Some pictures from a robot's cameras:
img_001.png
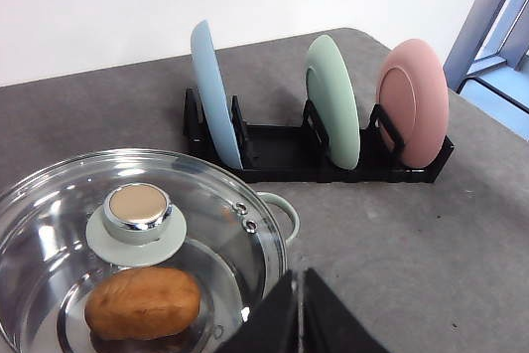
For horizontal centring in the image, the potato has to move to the right.
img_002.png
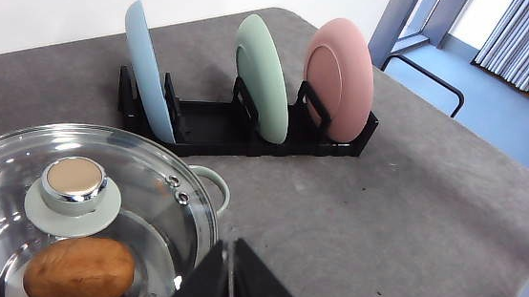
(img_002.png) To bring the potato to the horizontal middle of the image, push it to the right.
